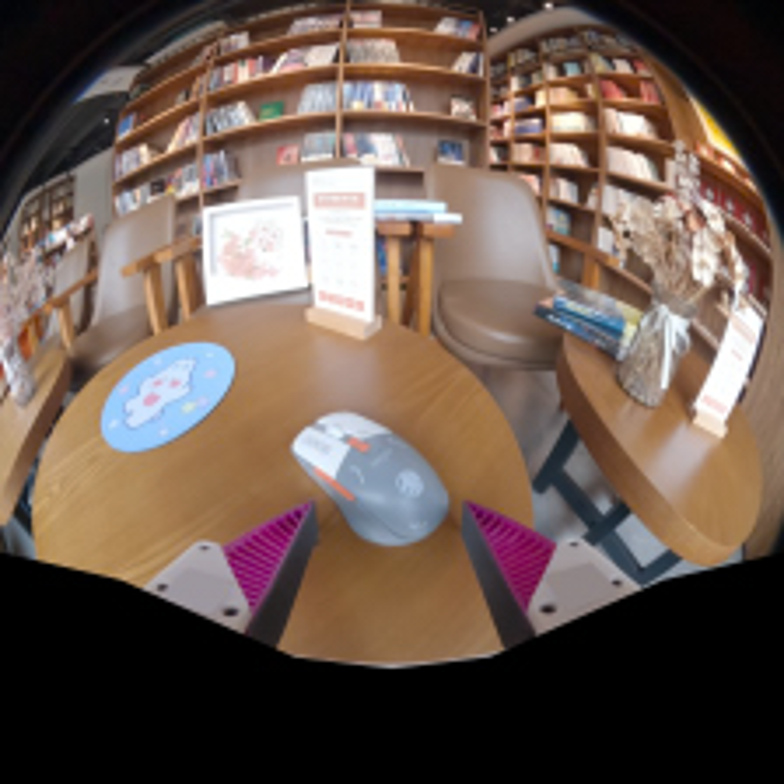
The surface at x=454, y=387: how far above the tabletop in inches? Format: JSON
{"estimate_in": 0.0}

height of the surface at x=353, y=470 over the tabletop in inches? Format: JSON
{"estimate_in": 1.4}

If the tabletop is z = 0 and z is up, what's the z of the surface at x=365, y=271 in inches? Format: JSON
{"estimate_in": 3.4}

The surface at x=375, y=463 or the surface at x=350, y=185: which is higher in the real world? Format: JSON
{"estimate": "surface at x=350, y=185"}

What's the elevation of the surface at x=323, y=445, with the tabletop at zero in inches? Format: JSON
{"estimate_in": 1.2}

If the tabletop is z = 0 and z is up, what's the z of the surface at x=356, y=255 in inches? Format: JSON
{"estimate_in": 4.1}

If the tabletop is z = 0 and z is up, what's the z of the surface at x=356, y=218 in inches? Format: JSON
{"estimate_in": 5.9}

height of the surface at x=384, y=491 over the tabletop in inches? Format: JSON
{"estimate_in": 1.4}

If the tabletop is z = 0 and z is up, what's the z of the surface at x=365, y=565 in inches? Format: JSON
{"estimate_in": 0.0}

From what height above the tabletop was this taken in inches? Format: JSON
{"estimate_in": 7.8}

